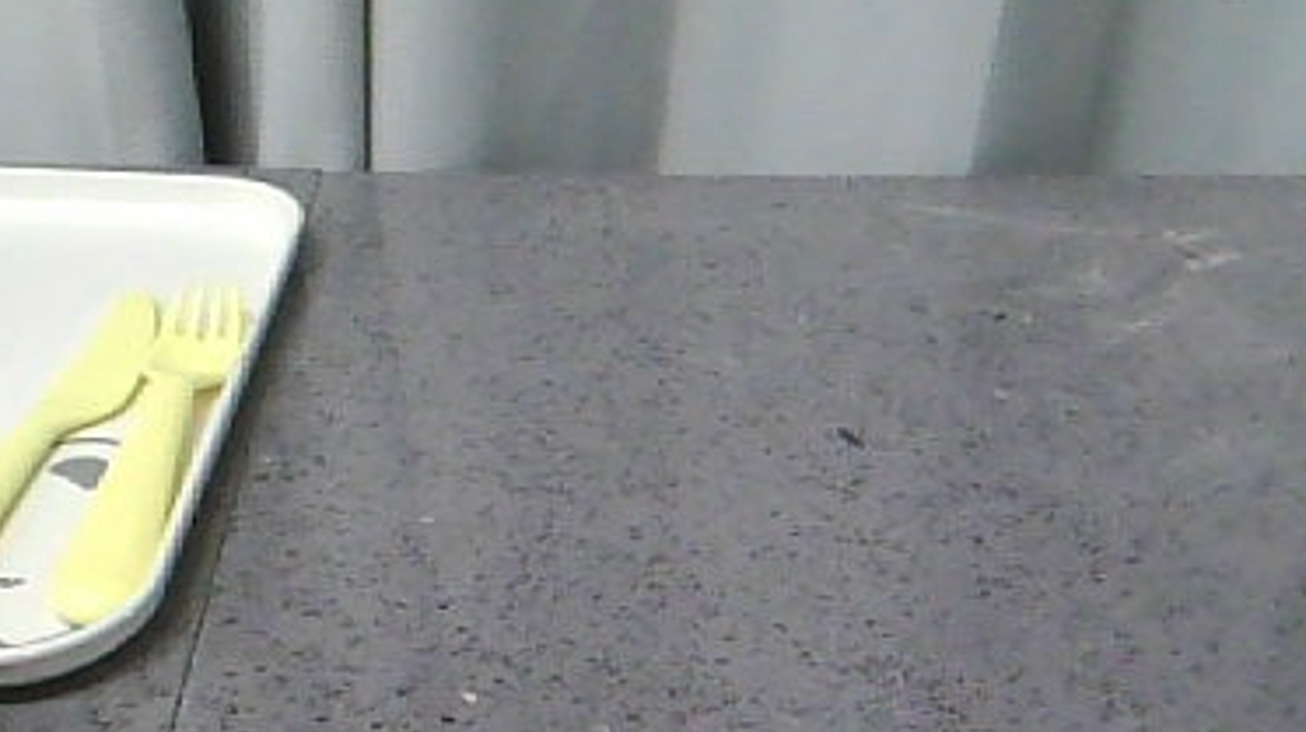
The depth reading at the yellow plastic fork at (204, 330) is 0.51 meters.
